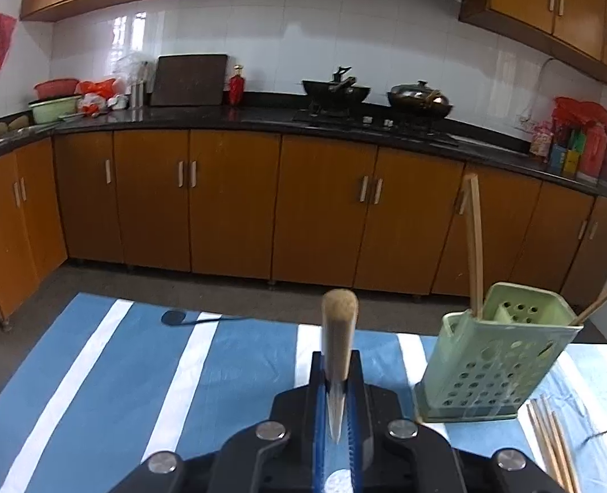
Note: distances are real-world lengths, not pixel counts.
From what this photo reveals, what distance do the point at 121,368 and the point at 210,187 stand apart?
45.18 inches

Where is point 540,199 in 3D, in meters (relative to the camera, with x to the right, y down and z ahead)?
(1.074, -0.242, 1.330)

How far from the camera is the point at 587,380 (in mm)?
361

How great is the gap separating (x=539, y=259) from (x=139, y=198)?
6.296ft

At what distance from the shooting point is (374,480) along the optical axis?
0.059 metres

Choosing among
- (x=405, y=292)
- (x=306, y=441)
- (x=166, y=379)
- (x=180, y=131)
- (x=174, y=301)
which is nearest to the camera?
(x=306, y=441)

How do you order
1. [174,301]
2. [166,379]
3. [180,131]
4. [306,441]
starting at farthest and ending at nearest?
[174,301] > [180,131] > [166,379] > [306,441]

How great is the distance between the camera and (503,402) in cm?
30.1

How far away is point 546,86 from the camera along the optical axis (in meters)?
1.577

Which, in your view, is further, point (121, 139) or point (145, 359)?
point (121, 139)

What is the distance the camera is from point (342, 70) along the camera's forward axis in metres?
1.359

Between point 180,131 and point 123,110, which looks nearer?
point 180,131

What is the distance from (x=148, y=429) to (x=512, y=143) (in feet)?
7.091

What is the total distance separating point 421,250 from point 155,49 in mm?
1806

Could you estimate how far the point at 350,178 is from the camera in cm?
136.8

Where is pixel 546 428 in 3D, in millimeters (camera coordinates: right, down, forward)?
(280, 207, 292)

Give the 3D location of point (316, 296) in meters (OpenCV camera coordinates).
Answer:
(0.060, 0.230, 1.617)

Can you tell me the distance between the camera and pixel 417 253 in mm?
1502

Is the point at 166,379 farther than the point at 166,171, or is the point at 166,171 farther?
the point at 166,171

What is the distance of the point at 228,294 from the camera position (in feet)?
5.103

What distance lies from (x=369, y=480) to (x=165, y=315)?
42.0 cm

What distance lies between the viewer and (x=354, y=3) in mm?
1517

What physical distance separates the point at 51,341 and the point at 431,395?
0.454m
